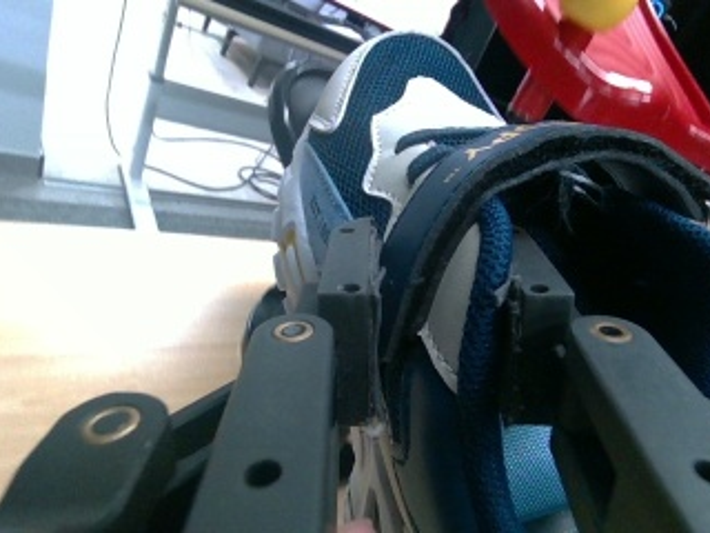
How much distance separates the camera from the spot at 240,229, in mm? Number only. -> 1818
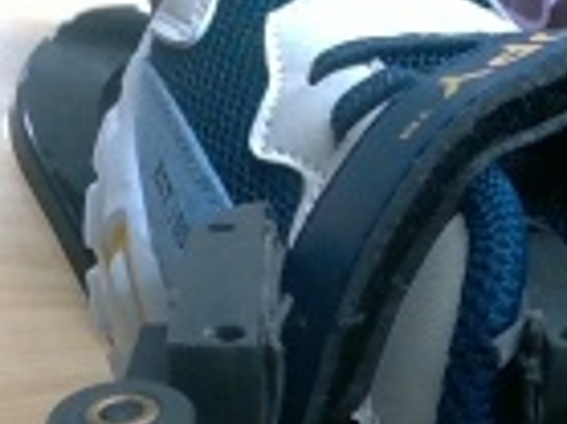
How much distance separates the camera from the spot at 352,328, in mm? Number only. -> 84
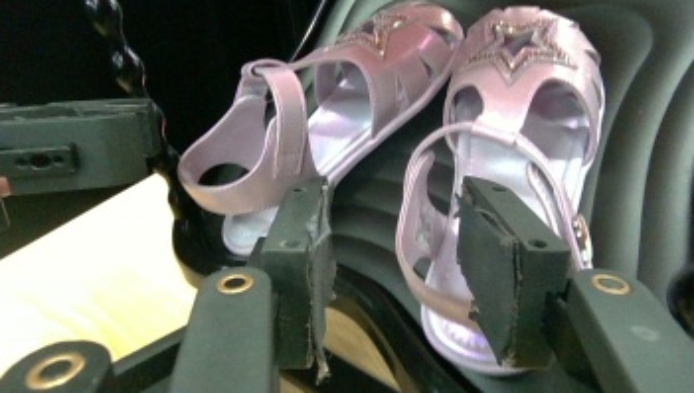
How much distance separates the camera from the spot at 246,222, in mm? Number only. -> 239
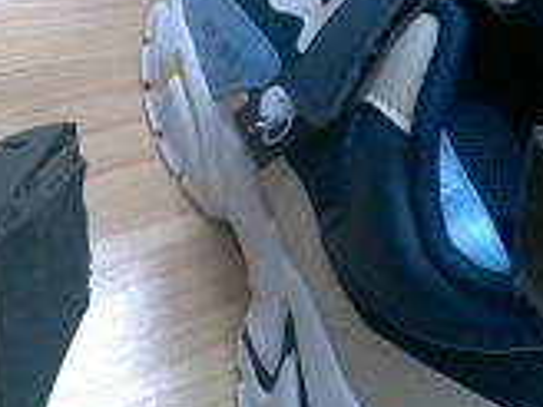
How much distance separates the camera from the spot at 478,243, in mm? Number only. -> 155
